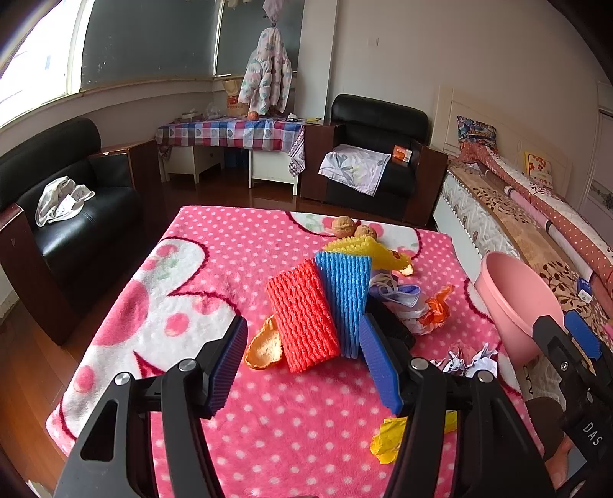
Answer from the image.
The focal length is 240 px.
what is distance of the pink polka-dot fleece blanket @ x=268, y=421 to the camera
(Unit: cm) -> Approximately 16.2 cm.
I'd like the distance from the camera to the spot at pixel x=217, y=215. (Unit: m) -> Approximately 0.392 m.
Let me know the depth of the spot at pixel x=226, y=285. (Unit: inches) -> Approximately 10.9 in.
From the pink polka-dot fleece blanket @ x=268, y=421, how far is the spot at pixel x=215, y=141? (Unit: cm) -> Approximately 178.9 cm.
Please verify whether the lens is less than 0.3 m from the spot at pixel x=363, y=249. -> Yes.
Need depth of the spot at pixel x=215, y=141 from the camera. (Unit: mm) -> Approximately 1501 mm.
